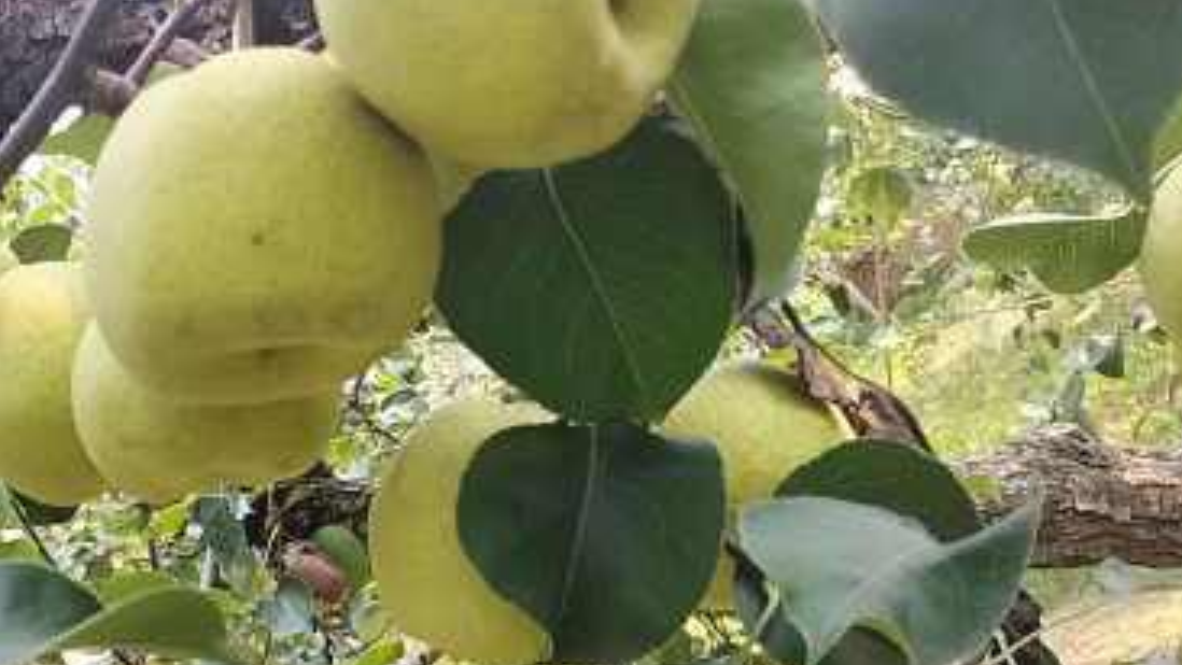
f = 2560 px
Roughly how much farther back than point (1119, 8) is the green leaf located at (46, 627)? No need to be exact. The depth of the green leaf located at (46, 627) exceeds that of point (1119, 8) by 17 cm.
Tell me if the pear located at (259, 230) is beyond 79 cm from the camera. No
depth of point (873, 585)
No need to be exact. Point (873, 585) appears at a camera distance of 57 cm.
What's the spatial distance between the green leaf located at (46, 627) and the pear located at (259, 230)? No need to be exact. As the crow flies, the green leaf located at (46, 627) to the pear located at (259, 230) is 14 cm.
Depth estimate for point (505, 24), please. No need to be exact. The z-distance from the camera to point (505, 24) is 54 cm.
